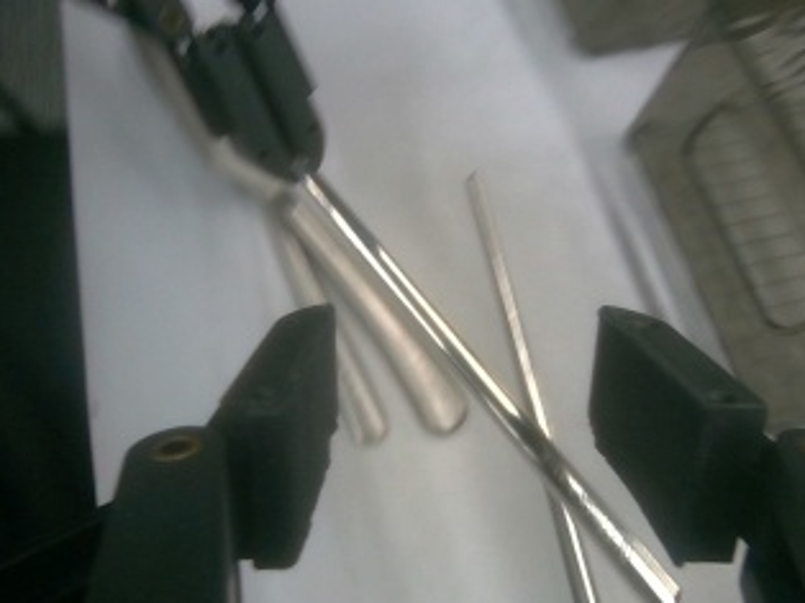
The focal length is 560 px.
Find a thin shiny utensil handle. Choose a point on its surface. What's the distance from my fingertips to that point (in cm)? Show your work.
Where the fingertips would meet: pixel (458, 351), depth ≈ 11.2 cm
Thin shiny utensil handle: pixel (429, 381), depth ≈ 21.2 cm
Ahead = object depth - fingertip depth = 21.2 - 11.2 = 10.0 cm
Right of the fingertips ≈ -0.3 cm
Down from the fingertips ≈ 1.9 cm
Distance = √(ahead² + right² + down²) = √(10.0² + (-0.3)² + 1.9²) = 10.2 cm
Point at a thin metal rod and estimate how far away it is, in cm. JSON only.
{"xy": [583, 586], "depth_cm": 19.3}
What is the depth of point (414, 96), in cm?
25.9
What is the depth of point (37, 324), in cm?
27.8
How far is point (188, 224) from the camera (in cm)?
22.6
